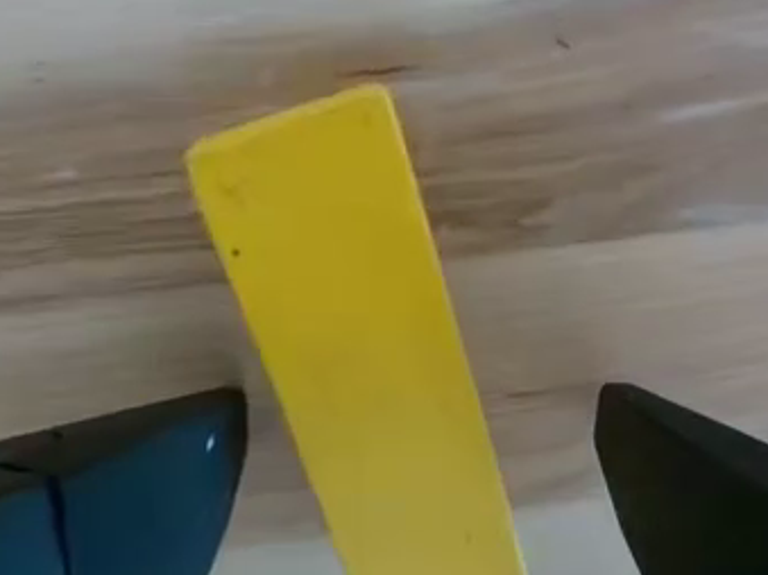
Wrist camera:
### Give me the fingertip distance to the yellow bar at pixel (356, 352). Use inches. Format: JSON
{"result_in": 0.9}

